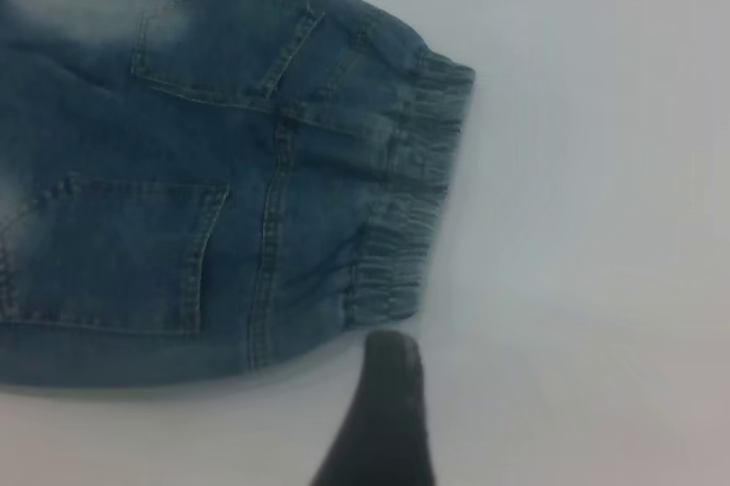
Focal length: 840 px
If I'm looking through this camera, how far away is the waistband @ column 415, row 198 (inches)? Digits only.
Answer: 20.9
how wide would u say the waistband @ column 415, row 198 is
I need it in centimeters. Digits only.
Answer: 4.1
